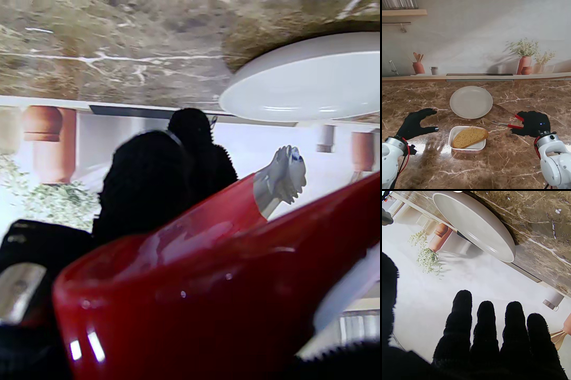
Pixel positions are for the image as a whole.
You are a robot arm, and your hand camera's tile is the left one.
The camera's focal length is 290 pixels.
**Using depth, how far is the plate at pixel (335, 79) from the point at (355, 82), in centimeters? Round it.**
~3 cm

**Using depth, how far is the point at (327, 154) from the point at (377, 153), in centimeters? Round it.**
~16 cm

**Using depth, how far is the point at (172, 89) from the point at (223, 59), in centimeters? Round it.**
~13 cm

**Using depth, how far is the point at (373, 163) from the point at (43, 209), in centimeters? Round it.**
~85 cm

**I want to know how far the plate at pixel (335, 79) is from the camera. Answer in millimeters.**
~391 mm

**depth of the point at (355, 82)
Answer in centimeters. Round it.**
~39 cm

